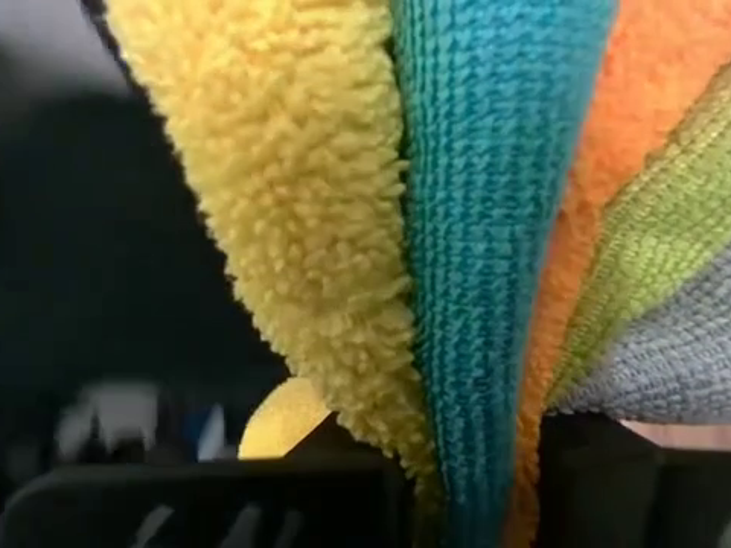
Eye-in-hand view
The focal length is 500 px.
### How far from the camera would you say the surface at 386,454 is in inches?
2.4

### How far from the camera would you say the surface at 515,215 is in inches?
2.4

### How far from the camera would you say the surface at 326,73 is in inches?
2.4

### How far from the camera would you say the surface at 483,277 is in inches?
2.5

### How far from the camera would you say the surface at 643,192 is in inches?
2.8

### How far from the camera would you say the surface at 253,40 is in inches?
2.4

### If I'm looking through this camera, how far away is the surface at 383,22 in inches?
2.4

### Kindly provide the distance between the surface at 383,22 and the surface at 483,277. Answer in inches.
1.3

